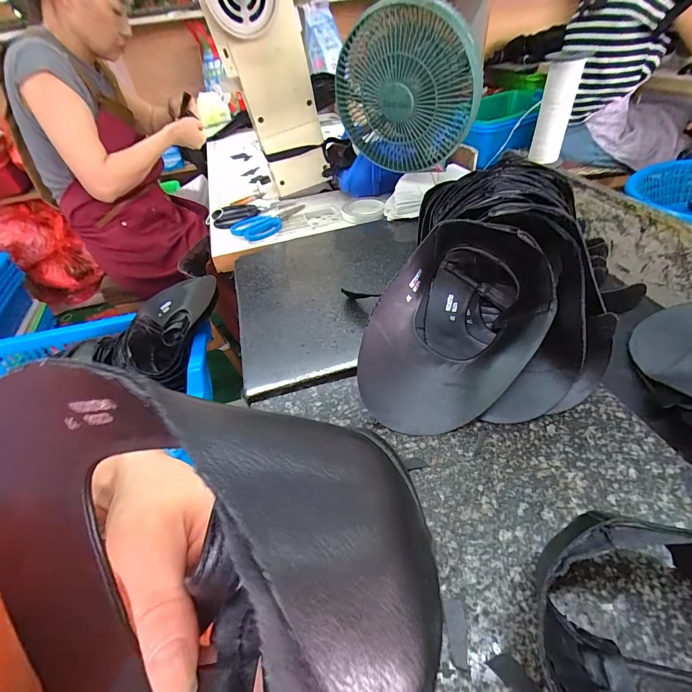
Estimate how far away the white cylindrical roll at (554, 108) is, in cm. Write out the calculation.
Opposite edges: (570, 54), (543, 165)
True size ≈ 17.3 cm
Apparent size = √((570 − 543)² + (165 − 54)²) = 114 px
Focal length ≈ 360 px
Depth = focal length × true size ÷ apparent size = 360 × 17.3 ÷ 114 = 54.6 cm
